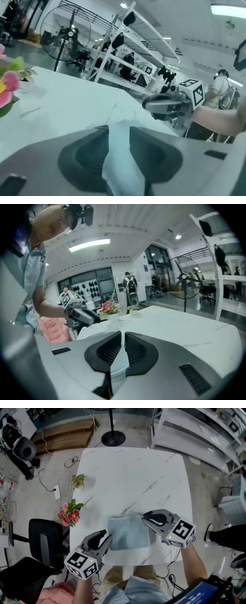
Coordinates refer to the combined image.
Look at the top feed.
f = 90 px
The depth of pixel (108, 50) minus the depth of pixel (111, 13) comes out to -3439mm.
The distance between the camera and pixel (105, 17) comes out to 4699mm.
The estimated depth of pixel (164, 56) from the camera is 2485mm.
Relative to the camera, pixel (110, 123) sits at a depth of 302mm.
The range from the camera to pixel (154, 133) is 94mm.
